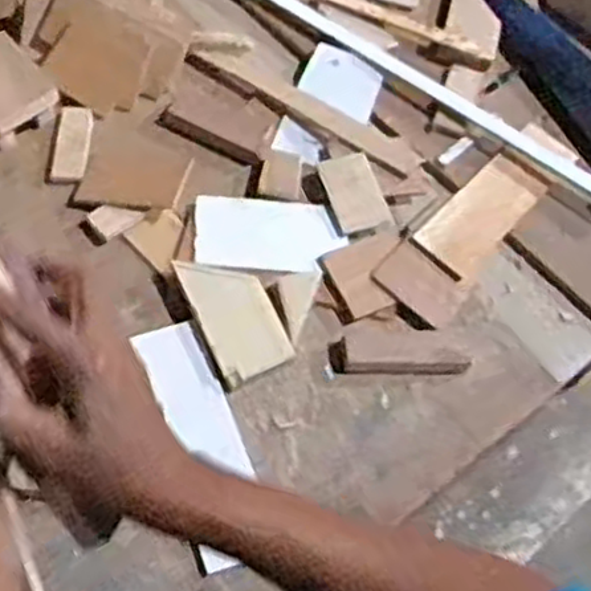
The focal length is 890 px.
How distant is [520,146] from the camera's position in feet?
2.568

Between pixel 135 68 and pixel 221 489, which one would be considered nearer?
pixel 221 489

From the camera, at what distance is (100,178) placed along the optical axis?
2.423 feet

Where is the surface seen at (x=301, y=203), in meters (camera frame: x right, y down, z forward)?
(0.005, -0.077, 0.743)

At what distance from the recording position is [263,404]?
0.666 m

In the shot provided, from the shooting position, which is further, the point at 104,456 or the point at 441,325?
the point at 441,325

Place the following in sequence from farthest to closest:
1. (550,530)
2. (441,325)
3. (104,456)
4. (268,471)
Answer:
(550,530) → (441,325) → (268,471) → (104,456)

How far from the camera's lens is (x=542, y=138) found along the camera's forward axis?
798 mm

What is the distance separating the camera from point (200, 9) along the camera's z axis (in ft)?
2.773

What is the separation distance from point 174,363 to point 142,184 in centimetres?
16.5

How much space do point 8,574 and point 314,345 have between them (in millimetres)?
343

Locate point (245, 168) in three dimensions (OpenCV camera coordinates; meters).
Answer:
(-0.042, -0.108, 0.758)

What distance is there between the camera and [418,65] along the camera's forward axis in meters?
0.815

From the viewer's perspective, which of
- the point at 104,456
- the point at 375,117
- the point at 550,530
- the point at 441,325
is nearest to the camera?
the point at 104,456

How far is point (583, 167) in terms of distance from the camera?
782 mm

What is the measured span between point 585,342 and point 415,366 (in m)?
0.144

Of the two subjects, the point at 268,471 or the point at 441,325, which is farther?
the point at 441,325

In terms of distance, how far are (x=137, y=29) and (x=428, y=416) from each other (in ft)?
1.354

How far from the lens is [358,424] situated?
2.222 feet

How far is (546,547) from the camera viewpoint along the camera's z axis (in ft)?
4.938

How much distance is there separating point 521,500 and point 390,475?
922 mm

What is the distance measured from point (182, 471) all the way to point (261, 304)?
0.275 m

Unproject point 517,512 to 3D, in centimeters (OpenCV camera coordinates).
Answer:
(35.1, 34.4, 151.5)
